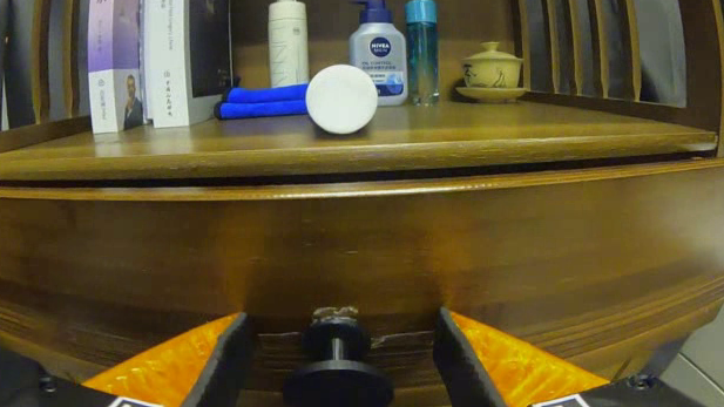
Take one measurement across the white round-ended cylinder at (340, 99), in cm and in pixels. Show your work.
True size ≈ 3.7 cm
Opposite edges: (305, 99), (378, 99)
Size in the image = 378 - 305 = 73 px
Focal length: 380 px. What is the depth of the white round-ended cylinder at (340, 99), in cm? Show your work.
Depth = focal length · true size / size in the image = 380 · 3.7 / 73 = 19.3 cm
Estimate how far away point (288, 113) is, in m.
0.337
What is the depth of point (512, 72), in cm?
40.3
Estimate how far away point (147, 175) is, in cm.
15.4
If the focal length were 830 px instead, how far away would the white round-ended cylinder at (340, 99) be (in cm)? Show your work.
Depth = focal length · true size / size in the image = 830 · 3.7 / 73 = 42.1 cm
